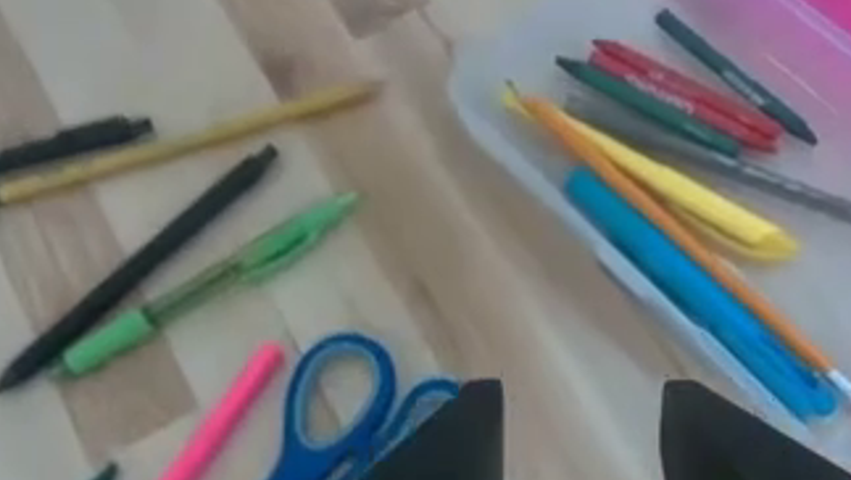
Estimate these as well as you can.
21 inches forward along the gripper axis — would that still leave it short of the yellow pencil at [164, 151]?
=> no
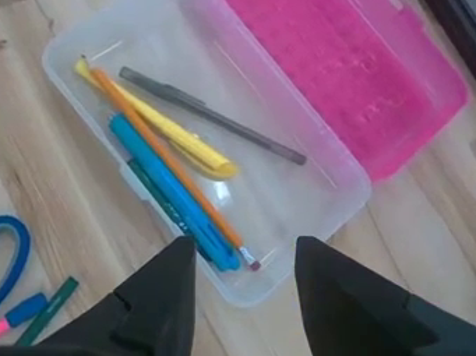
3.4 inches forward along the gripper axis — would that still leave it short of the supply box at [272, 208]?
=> yes
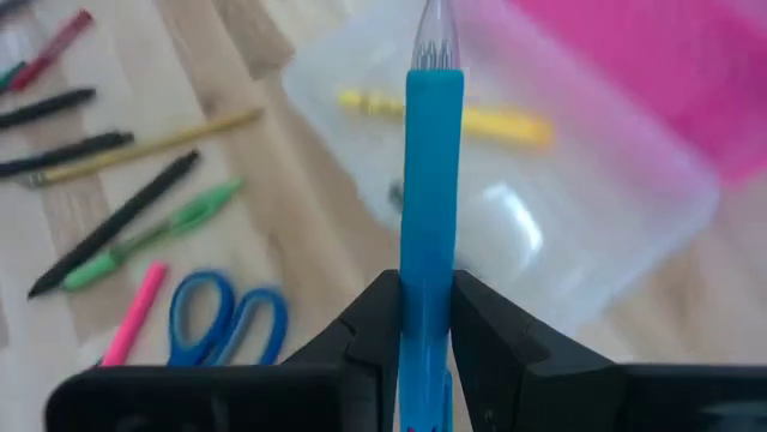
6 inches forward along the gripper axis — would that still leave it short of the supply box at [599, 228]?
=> no
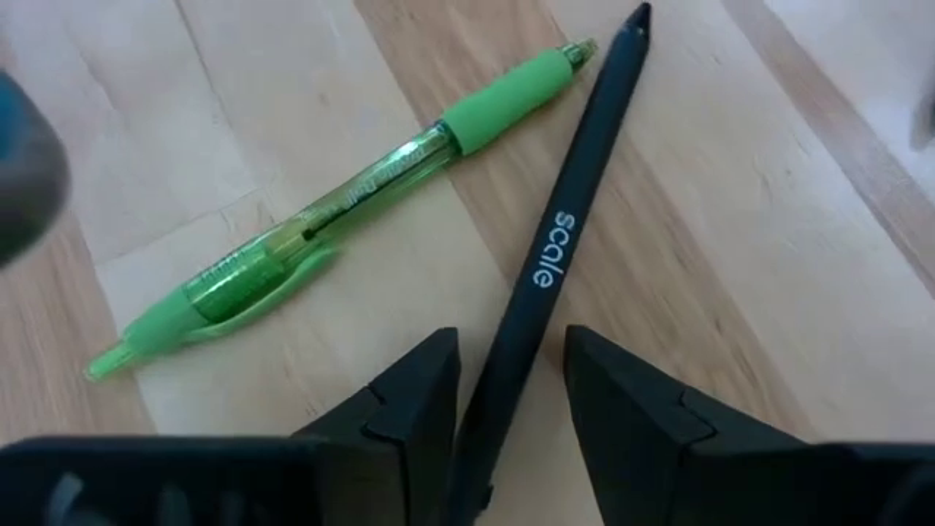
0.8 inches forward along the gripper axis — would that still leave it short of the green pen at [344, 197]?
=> no
